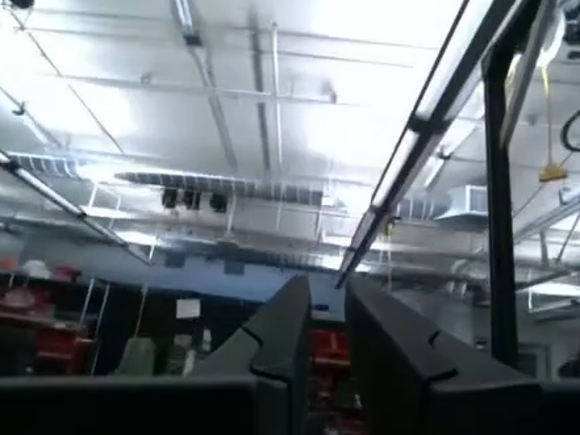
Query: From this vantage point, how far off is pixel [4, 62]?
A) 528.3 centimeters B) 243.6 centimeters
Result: B
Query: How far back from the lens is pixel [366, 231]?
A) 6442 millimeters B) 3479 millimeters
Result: B
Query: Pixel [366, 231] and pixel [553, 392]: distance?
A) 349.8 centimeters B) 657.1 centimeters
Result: A
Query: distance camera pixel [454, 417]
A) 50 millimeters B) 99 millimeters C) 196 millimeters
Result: A
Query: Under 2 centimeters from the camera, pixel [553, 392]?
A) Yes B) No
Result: B
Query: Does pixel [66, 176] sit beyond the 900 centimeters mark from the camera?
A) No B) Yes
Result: A
